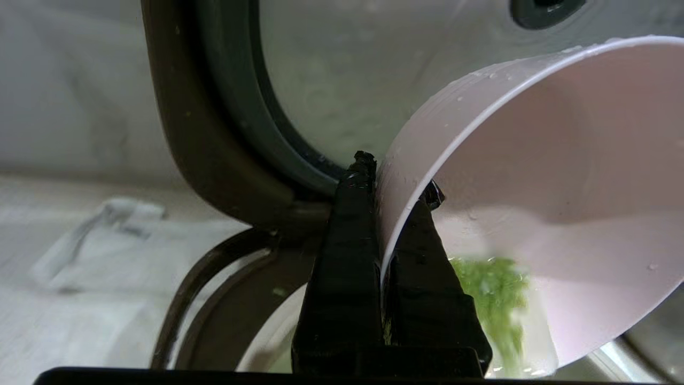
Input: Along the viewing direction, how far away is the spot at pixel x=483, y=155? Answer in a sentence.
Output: It's about 6.1 inches away.
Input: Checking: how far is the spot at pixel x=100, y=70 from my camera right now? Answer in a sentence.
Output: Its depth is about 13.0 inches.
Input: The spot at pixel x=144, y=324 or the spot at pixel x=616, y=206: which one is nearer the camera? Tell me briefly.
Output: The spot at pixel x=616, y=206, I think.
